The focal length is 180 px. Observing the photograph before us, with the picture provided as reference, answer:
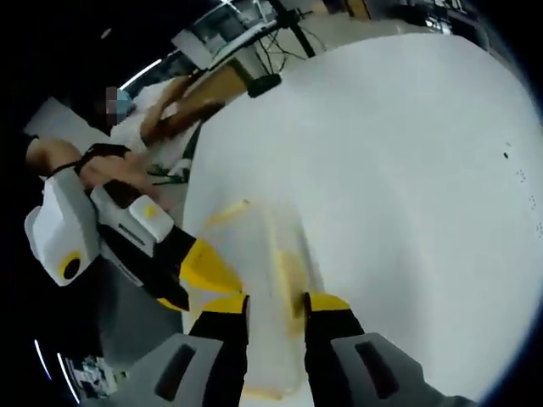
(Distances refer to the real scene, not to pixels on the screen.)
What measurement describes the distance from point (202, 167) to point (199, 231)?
167 millimetres

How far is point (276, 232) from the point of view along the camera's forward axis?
0.225m

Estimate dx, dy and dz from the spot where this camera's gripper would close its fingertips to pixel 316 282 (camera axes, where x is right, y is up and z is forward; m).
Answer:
(0.033, -0.023, 0.048)

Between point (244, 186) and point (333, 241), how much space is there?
166 millimetres

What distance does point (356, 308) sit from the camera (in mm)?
144

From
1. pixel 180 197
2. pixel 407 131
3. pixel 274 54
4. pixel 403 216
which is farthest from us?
pixel 274 54

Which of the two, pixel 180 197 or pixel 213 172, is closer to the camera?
pixel 213 172

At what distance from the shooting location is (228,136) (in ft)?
1.270

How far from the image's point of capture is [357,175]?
0.643 ft

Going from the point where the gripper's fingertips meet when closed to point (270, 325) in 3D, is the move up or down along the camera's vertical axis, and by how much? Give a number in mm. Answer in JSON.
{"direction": "down", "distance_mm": 82}

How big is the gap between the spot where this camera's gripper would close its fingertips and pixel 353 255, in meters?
0.080

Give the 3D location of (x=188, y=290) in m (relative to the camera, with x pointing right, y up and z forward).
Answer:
(-0.151, -0.145, 0.270)

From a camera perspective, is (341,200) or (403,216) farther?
(341,200)

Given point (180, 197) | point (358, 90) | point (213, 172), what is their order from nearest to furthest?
point (358, 90) < point (213, 172) < point (180, 197)

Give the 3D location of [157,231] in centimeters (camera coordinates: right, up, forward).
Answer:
(-7.0, -1.4, 9.1)

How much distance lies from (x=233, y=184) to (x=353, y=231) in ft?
0.692

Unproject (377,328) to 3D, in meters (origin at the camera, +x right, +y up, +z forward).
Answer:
(0.100, -0.115, 0.123)

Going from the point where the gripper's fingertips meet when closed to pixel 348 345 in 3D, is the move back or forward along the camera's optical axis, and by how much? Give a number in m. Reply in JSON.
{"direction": "back", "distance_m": 0.080}

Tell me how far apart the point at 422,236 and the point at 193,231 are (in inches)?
13.87

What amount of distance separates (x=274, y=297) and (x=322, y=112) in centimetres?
28.8

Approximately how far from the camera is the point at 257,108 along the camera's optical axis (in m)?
0.378

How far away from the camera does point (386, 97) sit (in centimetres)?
21.0

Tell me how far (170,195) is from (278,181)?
28.2 centimetres

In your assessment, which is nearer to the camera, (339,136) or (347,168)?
(347,168)

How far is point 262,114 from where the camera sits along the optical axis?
1.161 feet

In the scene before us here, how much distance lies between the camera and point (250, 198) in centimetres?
27.1

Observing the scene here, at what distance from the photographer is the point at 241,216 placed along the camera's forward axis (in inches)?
10.52
